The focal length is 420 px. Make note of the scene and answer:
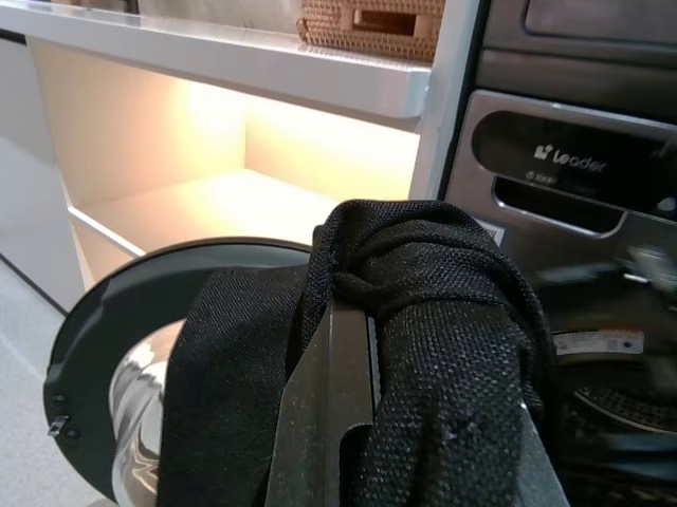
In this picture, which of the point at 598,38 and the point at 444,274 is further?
the point at 598,38

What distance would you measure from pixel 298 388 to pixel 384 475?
0.088 ft

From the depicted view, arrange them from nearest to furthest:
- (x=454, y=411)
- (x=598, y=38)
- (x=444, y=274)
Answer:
(x=454, y=411), (x=444, y=274), (x=598, y=38)

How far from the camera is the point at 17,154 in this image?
34.96 inches

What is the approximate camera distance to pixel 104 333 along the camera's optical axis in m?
0.36

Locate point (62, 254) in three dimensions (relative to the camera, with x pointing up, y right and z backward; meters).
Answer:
(0.012, -0.625, -0.935)

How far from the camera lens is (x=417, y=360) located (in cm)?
8.0

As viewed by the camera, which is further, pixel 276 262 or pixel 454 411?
pixel 276 262

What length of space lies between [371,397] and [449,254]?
1.73 inches

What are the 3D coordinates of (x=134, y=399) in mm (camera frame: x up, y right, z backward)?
(-124, -178, -363)

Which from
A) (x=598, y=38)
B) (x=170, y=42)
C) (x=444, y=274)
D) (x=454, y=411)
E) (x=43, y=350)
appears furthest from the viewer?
(x=43, y=350)

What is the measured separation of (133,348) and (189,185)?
2.513 feet

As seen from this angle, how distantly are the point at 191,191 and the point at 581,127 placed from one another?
90.6cm

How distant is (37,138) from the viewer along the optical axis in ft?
2.65

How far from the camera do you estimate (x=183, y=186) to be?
1.05 meters

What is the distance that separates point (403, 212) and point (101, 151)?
0.94m

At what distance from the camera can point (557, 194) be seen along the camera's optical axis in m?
0.33

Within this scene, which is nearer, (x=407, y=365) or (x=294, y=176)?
(x=407, y=365)

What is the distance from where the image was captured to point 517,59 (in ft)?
1.04

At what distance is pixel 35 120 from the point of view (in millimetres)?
784

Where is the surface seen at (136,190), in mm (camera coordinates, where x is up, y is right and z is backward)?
(162, -468, -964)

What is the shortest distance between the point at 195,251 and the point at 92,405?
0.627 ft

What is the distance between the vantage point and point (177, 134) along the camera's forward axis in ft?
3.26
